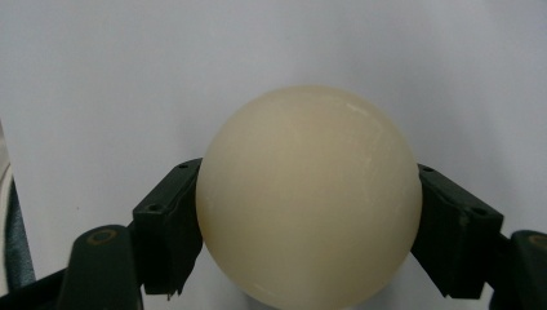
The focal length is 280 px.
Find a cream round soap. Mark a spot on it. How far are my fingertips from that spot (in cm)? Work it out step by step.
Where the fingertips would meet: pixel (295, 176), depth ≈ 11.2 cm
Cream round soap: pixel (308, 191), depth ≈ 7.0 cm
Ahead = object depth − fingertip depth = 7.0 − 11.2 = -4.2 cm
Right of the fingertips ≈ 0.0 cm
Down from the fingertips ≈ 0.1 cm
Straight-line distance = √(ahead² + right² + down²) = √((-4.2)² + 0.0² + 0.1²) = 4.2 cm
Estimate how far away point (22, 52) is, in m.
0.115
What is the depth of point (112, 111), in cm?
11.3
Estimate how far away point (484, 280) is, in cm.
6.8
